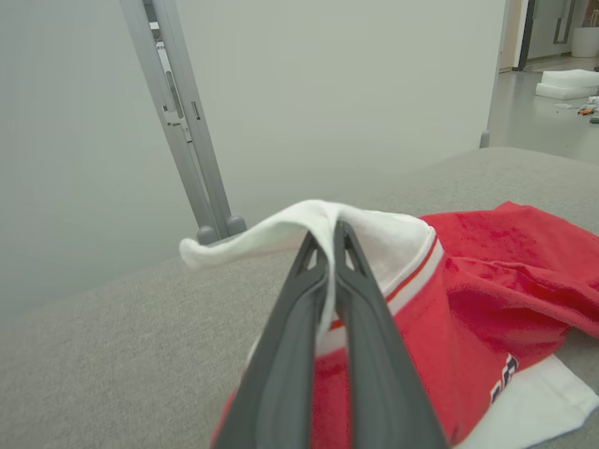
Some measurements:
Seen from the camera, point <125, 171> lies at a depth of 57.8 cm.
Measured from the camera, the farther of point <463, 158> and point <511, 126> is point <511, 126>.
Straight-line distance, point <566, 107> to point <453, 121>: 193.8 cm.
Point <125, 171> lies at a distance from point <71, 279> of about 24.1 cm.
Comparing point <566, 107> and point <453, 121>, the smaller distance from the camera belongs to point <453, 121>.
